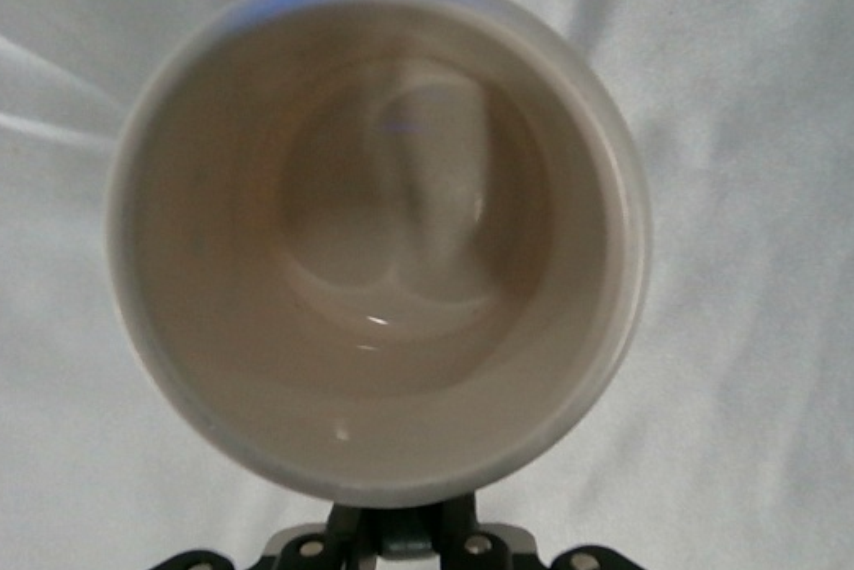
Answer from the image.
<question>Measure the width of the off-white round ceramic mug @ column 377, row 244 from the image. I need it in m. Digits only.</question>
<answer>0.105</answer>
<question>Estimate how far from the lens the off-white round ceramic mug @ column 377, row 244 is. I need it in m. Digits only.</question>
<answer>0.185</answer>
